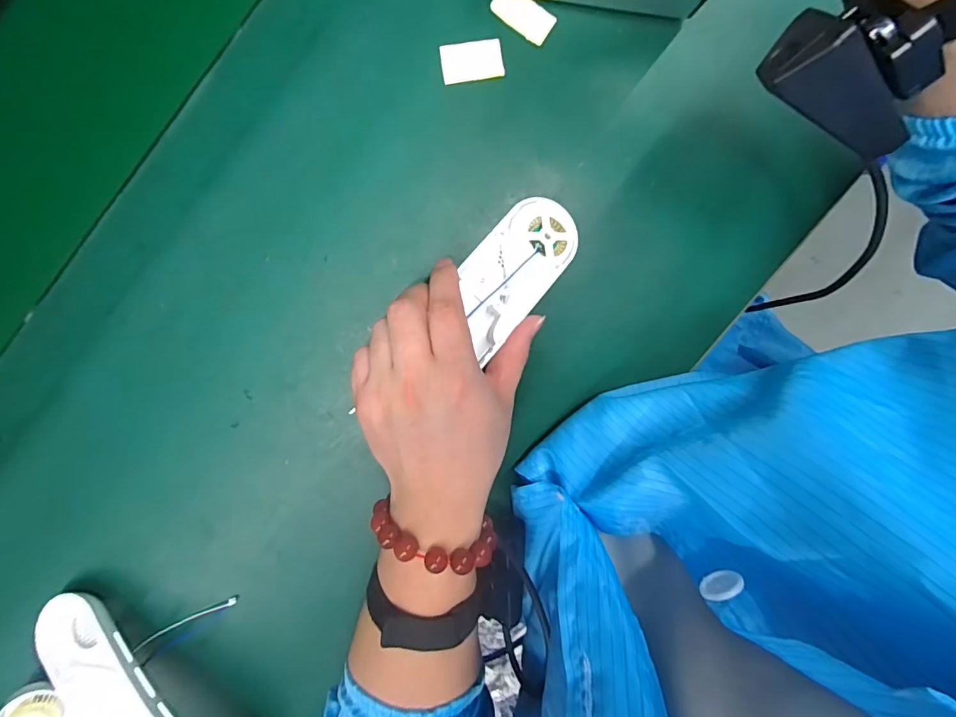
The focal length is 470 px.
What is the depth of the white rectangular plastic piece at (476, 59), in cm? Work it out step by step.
Opposite edges: (440, 66), (502, 57)
True size ≈ 4.2 cm
Size in pixels = √((502 − 440)² + (66 − 57)²) = 63 px
Distance = focal length × true size / size in pixels = 470 × 4.2 / 63 = 31.3 cm
